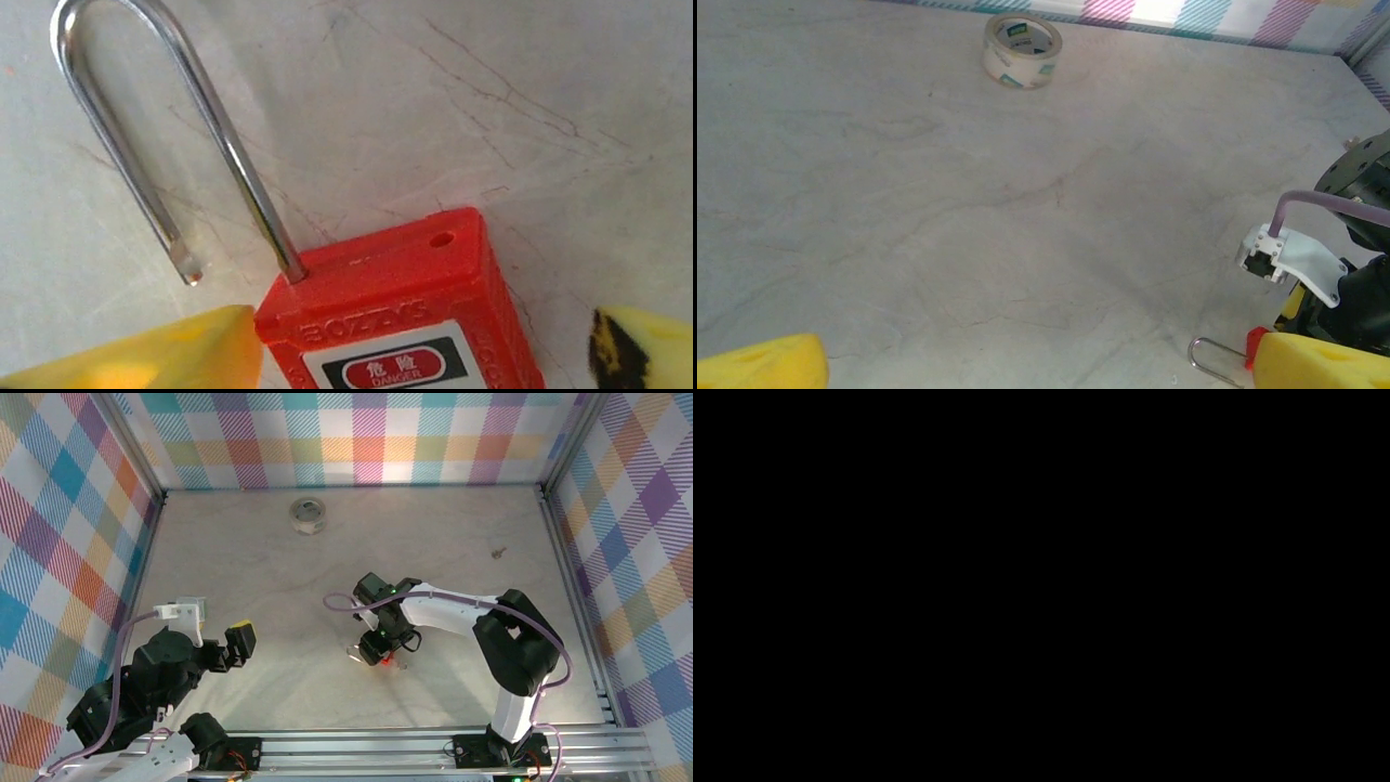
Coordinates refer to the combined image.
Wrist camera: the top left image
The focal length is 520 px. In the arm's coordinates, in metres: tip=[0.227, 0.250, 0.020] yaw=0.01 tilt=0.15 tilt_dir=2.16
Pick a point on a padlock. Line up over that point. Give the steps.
Padlock: pixel (409, 348)
Going straight down, the gripper lands at: (424, 332)
Error right in the picture ≈ -0.001 m
Error up in the picture ≈ 0.006 m, ignoring height (the point only appears below the landing spot because of the viewpoint)
Picture right, in the arm's axes = (cos(yaw), sin(yaw)) = (cos(0.01), sin(0.01)) = (1.000, 0.010)
Picture up, in the arm's axes = (-sin(yaw), cos(yaw)) = (-0.010, 1.000)
Move = error right × picture right + error up × picture up = -0.001 × (1.000, 0.010) + 0.006 × (-0.010, 1.000) = (-0.001, 0.006) m
Target = tip + move = (0.227, 0.250) + (-0.001, 0.006) = (0.226, 0.256) m
Length of the move = √((-0.001)² + 0.006²) = 0.006 m
Lined up to begin with (within 0.02 m)? 0.006 < 0.02, so yes
